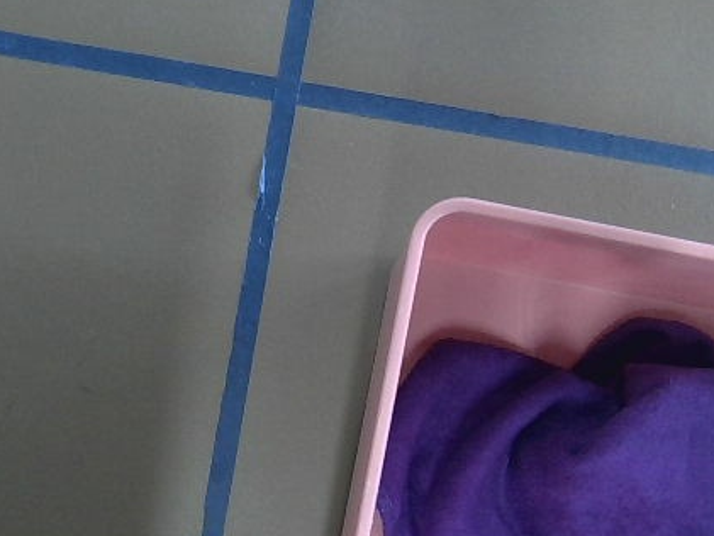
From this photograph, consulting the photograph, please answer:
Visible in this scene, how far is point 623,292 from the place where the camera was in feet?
1.112

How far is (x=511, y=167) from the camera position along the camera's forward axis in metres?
0.344

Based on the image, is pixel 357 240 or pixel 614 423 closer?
pixel 614 423

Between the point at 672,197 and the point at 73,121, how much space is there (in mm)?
258

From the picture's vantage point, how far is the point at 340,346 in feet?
1.100

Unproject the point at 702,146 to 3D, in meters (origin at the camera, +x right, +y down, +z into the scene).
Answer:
(0.148, -0.052, 0.352)

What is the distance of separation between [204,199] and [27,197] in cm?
7.5

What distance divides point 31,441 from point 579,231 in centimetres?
23.6

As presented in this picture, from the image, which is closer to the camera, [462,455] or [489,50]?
[462,455]

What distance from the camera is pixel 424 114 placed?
0.341 m

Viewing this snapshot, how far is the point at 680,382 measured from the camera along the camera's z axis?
295 millimetres

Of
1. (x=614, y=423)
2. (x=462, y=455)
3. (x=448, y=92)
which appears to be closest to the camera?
(x=614, y=423)

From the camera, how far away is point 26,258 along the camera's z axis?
324 millimetres

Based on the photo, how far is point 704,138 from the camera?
35.2 centimetres

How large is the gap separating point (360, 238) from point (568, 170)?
0.308 ft

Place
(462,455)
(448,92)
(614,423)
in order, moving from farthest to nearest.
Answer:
1. (448,92)
2. (462,455)
3. (614,423)

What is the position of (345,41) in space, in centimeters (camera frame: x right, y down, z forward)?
(-0.5, -9.6, 33.9)

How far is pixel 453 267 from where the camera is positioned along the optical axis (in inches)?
13.22

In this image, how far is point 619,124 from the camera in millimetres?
349

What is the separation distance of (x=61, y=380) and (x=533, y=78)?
0.239 metres

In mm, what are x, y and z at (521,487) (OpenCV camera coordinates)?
(66, 88, 317)

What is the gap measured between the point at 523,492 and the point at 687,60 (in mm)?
197
